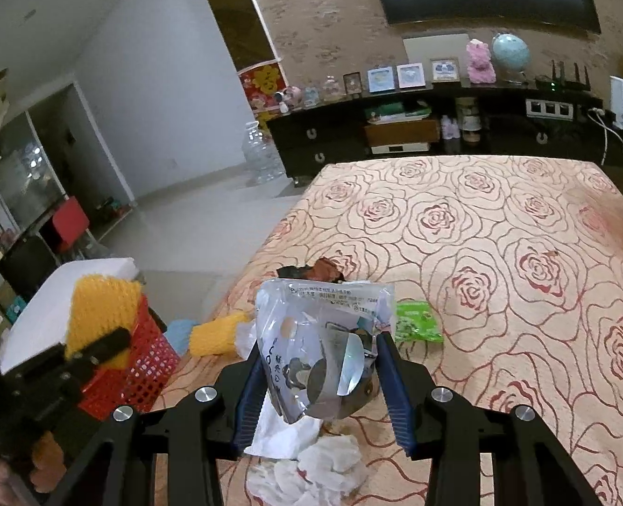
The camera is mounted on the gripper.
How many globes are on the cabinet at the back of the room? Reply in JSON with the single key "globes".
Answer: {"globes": 1}
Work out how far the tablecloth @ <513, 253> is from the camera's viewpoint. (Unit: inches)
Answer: Approximately 11 inches
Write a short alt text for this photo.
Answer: A black two-fingered gripper holds a shiny, crumpled packet above a rose-patterned surface in a living space.
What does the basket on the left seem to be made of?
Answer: It seems to be made of plastic.
